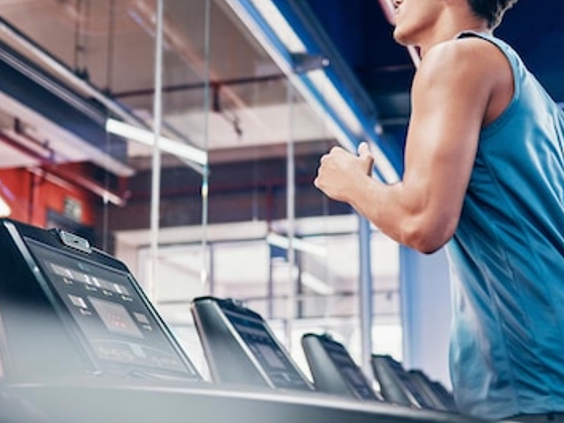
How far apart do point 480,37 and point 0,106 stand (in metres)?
6.30

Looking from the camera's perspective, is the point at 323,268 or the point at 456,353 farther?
the point at 323,268

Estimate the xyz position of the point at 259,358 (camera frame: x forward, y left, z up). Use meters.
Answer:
(2.03, 0.05, -0.30)

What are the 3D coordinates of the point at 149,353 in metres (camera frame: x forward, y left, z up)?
(1.28, 0.17, -0.18)

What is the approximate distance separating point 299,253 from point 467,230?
7037 millimetres

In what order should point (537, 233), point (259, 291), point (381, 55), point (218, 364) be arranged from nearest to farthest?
1. point (537, 233)
2. point (218, 364)
3. point (381, 55)
4. point (259, 291)

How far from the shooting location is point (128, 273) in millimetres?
1551

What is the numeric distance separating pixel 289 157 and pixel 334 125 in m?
0.43

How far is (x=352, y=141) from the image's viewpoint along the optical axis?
27.2 ft

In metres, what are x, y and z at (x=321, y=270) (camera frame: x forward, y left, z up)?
(8.74, -0.35, -0.52)

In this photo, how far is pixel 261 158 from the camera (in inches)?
416

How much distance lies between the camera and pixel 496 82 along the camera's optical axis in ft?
3.87

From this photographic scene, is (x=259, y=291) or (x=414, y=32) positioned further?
(x=259, y=291)

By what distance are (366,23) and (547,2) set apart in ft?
4.40

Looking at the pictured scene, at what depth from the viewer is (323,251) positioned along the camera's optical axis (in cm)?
880

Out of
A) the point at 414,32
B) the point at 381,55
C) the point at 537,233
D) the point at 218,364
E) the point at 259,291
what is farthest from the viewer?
the point at 259,291

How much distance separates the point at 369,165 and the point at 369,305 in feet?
26.4

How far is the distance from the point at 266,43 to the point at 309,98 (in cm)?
110

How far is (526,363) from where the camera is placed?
112cm

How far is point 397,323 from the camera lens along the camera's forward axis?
32.8 ft

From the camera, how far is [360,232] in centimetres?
924

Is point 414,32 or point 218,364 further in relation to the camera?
point 218,364

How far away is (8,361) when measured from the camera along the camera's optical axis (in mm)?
924
